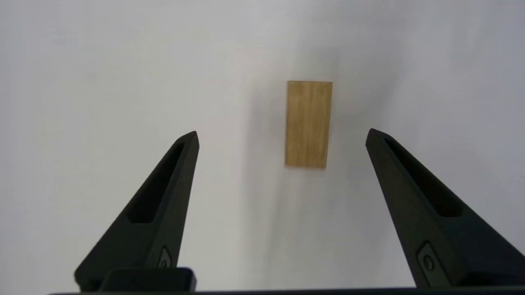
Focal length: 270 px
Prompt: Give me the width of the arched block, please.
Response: ~1.1 inches

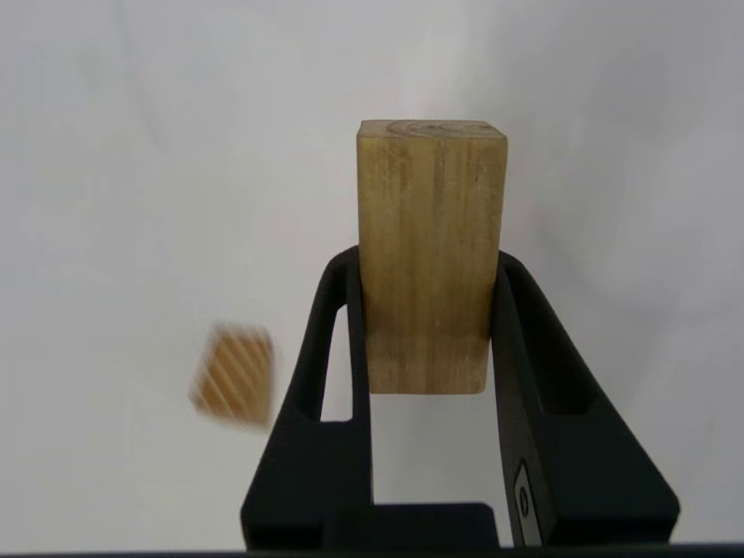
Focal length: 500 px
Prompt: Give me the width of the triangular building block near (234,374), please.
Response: ~1.4 inches

